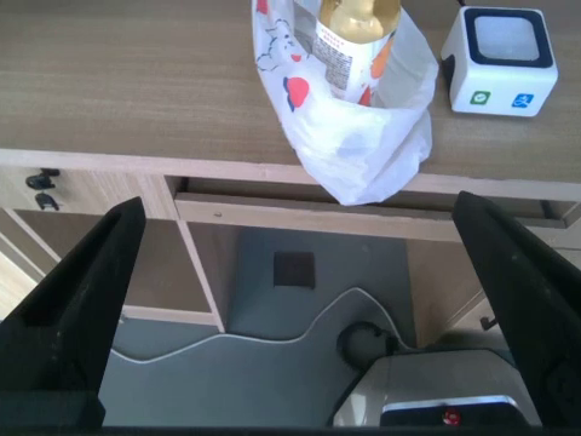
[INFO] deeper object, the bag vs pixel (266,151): Pixel (266,151).
